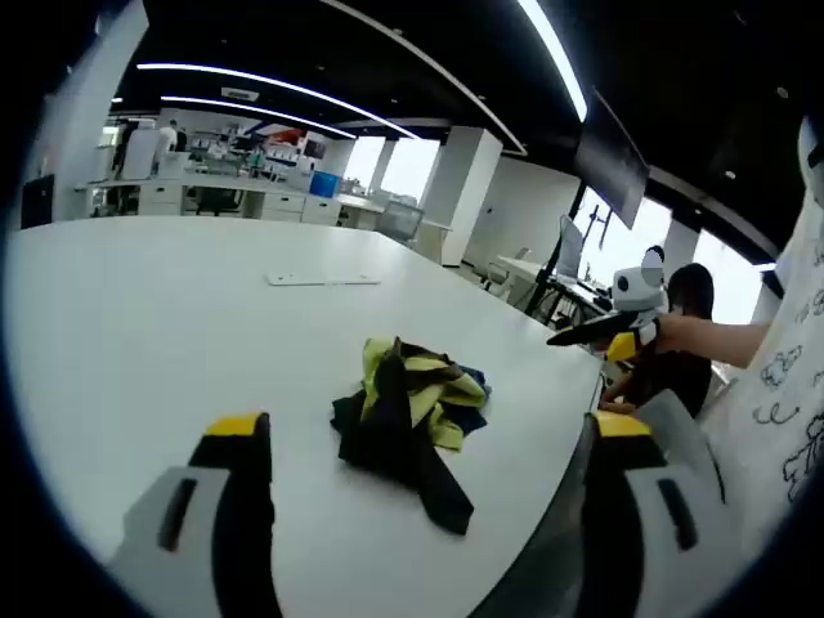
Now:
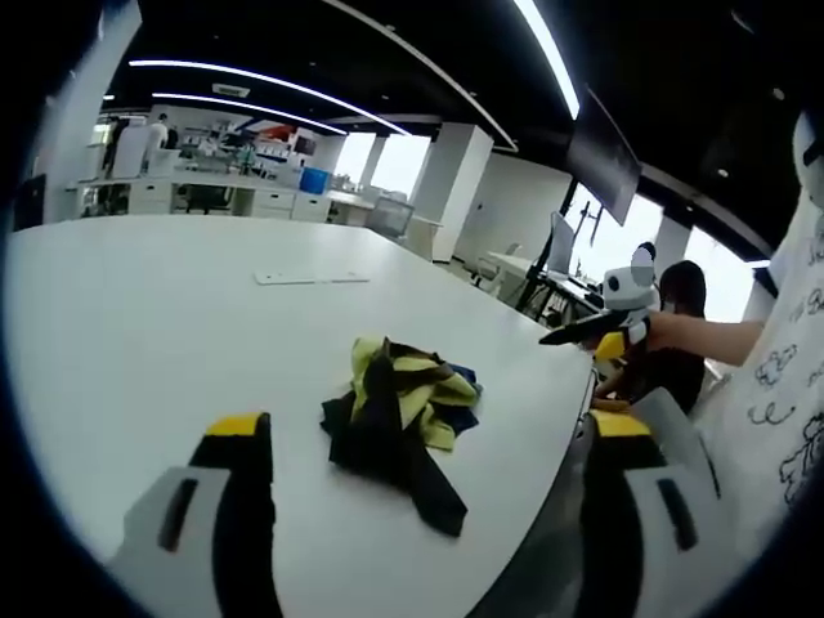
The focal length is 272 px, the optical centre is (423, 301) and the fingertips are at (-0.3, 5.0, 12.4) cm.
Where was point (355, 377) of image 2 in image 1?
[366, 377]
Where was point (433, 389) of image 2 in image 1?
[442, 389]
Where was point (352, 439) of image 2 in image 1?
[362, 437]
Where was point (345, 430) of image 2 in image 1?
[355, 428]
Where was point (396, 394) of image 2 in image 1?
[407, 393]
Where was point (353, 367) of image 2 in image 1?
[364, 367]
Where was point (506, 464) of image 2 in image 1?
[513, 464]
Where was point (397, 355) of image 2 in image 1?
[407, 355]
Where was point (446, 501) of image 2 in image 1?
[453, 500]
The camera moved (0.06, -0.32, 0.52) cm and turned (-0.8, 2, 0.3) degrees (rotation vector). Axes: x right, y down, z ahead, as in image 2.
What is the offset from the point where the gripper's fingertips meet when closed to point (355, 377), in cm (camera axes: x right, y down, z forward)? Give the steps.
Same point in image 1: (366, 377)
Lens distortion: small
Without the rotation = (366, 377) rotated by (0.8, -2, -0.3) degrees = (357, 374)
Disparity in y = 374 − 377 = -3 px, too small to triangulate
Depth by eye ≈ 28.1 cm
Right of the camera ≈ -7.4 cm
Down from the camera ≈ 8.4 cm
Offset = (right, down, depth) − fingertips = (-7.4, 8.4, 28.1) − (-0.3, 5.0, 12.4) = (-7.1, 3.4, 15.7) cm
Between the fingers? no
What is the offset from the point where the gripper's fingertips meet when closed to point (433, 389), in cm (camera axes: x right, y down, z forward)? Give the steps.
Same point in image 1: (442, 389)
Lens distortion: small
Without the rotation = (442, 389) rotated by (0.8, -2, -0.3) degrees = (433, 385)
Disparity in y = 385 − 389 = -4 px, too small to triangulate
Depth by eye ≈ 29.8 cm
Right of the camera ≈ 1.1 cm
Down from the camera ≈ 10.1 cm
Offset = (right, down, depth) − fingertips = (1.1, 10.1, 29.8) − (-0.3, 5.0, 12.4) = (1.4, 5.1, 17.4) cm
Between the fingers? no
